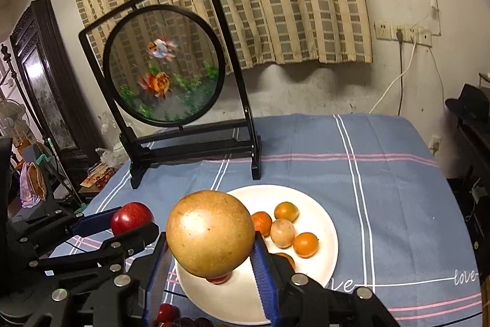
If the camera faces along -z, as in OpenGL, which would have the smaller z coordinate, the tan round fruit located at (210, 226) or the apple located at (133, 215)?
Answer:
the apple
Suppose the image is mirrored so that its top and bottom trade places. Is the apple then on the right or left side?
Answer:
left
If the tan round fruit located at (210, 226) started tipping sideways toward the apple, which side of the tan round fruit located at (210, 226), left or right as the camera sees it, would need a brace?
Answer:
left
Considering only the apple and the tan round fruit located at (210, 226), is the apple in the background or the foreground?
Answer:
the background
